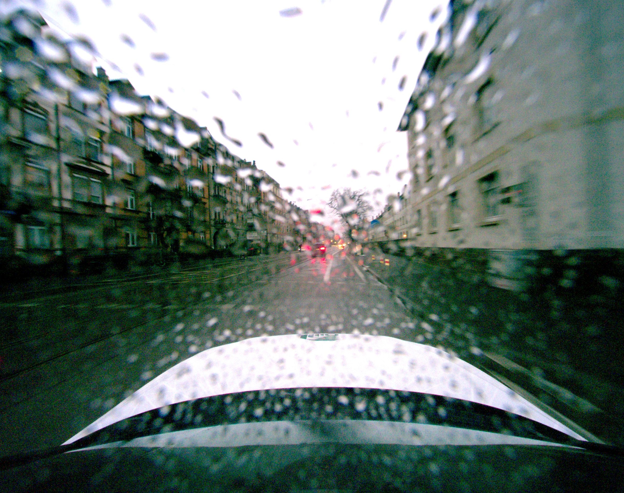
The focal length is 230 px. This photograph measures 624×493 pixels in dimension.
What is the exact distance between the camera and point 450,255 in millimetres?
10861

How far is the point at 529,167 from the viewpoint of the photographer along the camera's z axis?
5.89m

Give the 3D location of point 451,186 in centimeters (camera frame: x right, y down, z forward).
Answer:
(611, -263, 1057)

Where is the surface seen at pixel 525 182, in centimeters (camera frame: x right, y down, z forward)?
(530, -157, 593)

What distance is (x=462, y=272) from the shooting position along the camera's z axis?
31.2 feet

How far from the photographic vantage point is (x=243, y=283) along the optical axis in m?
9.74

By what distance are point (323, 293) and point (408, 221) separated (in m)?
40.8

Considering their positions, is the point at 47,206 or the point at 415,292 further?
the point at 47,206

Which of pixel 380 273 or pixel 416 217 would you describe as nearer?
pixel 380 273

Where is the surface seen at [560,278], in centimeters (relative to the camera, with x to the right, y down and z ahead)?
(580, 79, 555)

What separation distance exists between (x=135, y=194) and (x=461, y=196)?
28.4 metres

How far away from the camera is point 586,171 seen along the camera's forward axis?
5361 millimetres

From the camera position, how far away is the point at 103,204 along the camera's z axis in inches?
805

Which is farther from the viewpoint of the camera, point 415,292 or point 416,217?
point 416,217

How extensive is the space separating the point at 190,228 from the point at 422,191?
28.5 metres

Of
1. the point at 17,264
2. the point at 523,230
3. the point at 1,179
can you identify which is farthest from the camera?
the point at 1,179

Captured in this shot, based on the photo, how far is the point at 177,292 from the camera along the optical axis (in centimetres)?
854

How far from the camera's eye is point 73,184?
18.4 metres

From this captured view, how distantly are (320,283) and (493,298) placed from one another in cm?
552

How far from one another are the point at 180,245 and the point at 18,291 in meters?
19.3

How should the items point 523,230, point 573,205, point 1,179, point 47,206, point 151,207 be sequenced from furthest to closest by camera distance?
point 151,207 > point 47,206 > point 1,179 > point 523,230 > point 573,205

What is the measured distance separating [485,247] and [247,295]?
26.8 ft

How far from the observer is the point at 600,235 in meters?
5.18
